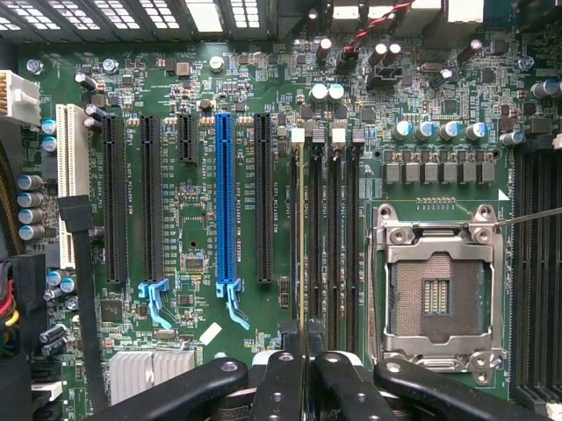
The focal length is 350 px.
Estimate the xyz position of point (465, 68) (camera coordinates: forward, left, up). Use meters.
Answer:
(0.191, -0.103, 0.081)

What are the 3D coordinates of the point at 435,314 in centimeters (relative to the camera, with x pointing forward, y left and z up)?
(19.2, -8.7, -5.6)

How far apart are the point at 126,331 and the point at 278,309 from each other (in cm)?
8.8

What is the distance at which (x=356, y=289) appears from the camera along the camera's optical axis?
0.192 meters

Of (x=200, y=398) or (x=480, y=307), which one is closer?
(x=200, y=398)

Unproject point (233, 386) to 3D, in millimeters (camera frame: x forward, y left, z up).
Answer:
(92, 13, -46)

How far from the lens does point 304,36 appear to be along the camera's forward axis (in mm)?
189

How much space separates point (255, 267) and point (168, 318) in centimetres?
5.8

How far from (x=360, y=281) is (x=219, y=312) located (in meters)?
0.081

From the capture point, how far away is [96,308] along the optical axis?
195mm

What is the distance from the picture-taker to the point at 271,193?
189 mm

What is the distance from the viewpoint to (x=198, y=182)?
0.193 meters

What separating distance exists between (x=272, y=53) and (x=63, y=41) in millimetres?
115

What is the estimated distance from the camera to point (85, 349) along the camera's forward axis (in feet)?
0.617

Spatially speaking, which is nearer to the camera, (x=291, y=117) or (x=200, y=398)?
(x=200, y=398)

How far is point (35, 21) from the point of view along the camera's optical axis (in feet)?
0.552

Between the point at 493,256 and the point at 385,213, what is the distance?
0.213 ft

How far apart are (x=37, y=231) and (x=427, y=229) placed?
21.5 cm

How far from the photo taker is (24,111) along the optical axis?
17.8cm

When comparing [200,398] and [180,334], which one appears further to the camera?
[180,334]

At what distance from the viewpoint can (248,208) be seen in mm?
193
